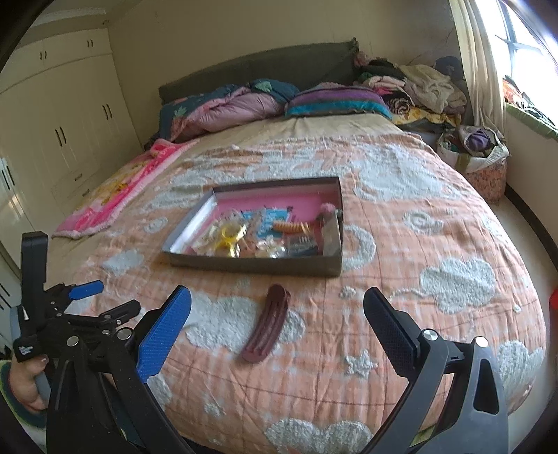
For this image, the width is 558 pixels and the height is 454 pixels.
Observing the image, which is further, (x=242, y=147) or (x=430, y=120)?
(x=430, y=120)

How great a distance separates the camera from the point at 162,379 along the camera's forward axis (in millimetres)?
204

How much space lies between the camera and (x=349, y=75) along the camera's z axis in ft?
5.04

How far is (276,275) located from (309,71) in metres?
2.03

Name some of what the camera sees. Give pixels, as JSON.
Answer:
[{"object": "basket", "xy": [478, 154]}]

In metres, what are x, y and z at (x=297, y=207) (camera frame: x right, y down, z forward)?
(0.040, -0.043, 0.421)

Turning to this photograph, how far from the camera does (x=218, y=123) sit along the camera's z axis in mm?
1267

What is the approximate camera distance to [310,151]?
0.67 metres

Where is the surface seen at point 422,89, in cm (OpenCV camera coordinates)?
(109.1, -105.2, 106.4)

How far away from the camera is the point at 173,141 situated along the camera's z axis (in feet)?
4.44

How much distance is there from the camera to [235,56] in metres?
1.71

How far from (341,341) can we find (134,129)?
3359mm

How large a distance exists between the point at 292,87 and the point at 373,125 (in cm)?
75.2

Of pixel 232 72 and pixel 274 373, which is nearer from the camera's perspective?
pixel 274 373

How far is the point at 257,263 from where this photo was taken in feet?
0.96

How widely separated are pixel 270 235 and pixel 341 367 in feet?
0.80

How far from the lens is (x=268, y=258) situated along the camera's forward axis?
0.28m

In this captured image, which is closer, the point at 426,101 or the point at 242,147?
the point at 242,147
